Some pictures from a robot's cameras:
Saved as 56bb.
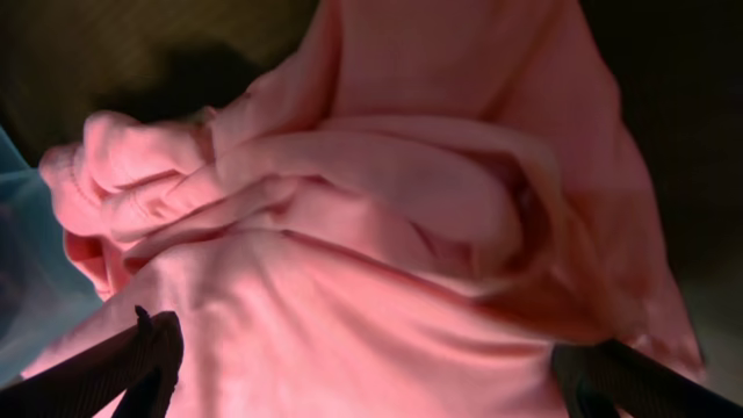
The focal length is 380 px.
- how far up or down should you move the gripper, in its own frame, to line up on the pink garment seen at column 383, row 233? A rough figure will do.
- Up 1in.
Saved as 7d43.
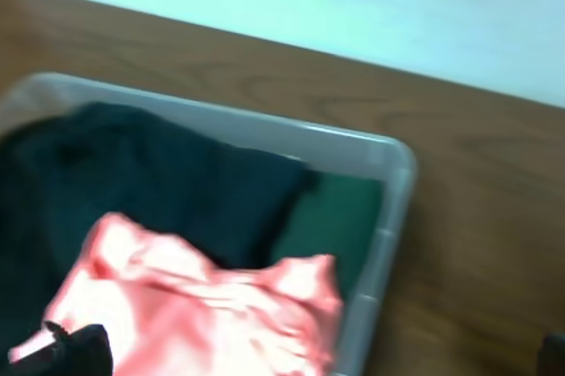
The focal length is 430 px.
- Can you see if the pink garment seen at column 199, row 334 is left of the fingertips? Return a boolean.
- True
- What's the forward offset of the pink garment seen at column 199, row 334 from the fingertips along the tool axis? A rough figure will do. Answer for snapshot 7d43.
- 5in.
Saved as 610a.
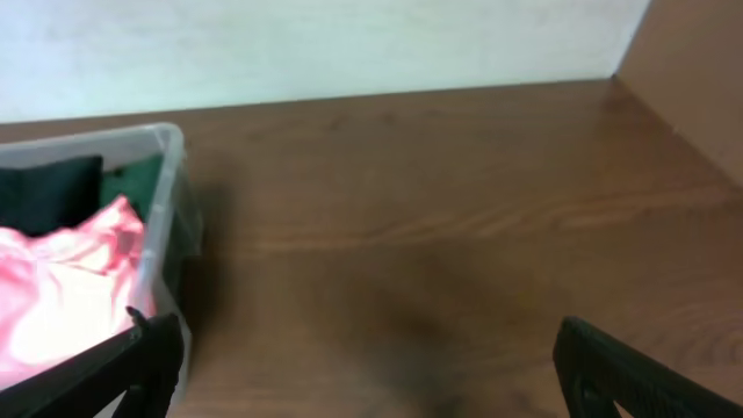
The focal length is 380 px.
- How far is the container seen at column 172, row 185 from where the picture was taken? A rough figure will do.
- 14in.
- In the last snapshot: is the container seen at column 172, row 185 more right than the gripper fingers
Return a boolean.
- False
